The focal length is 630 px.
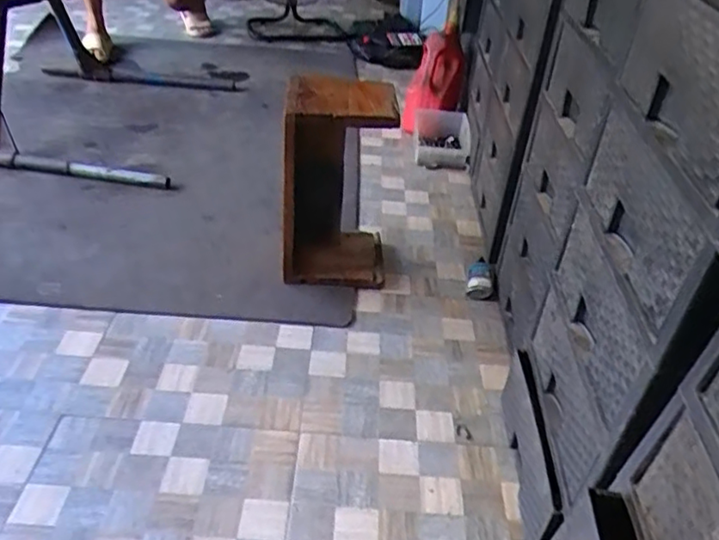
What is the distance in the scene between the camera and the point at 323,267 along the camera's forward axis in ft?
4.465

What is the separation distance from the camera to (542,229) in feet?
3.721

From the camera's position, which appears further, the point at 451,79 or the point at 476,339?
the point at 451,79

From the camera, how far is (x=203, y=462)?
3.319 feet

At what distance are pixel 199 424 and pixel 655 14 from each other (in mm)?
881

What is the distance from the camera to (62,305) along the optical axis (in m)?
1.249

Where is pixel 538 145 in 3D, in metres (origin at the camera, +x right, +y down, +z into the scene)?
(0.333, -0.230, 1.175)

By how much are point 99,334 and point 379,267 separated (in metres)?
0.578

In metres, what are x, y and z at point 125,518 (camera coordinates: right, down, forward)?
(-0.341, 0.362, 0.924)

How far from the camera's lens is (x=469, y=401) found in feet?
3.744

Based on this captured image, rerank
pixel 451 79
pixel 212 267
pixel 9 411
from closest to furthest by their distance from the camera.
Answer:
1. pixel 9 411
2. pixel 212 267
3. pixel 451 79

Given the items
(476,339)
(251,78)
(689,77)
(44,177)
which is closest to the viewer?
(689,77)

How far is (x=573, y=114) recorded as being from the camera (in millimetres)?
1004

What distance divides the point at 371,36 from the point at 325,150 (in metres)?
1.403

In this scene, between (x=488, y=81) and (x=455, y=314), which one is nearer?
(x=455, y=314)

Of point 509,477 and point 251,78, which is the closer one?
point 509,477

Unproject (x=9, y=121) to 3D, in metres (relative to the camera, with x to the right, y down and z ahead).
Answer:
(-1.048, -0.445, 1.899)

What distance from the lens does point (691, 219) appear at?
0.577 metres

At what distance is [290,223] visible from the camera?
1.315 meters

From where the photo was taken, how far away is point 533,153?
1.194 m

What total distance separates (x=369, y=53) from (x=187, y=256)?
4.479ft

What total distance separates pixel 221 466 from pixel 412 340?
1.473 feet

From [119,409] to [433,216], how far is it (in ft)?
2.933
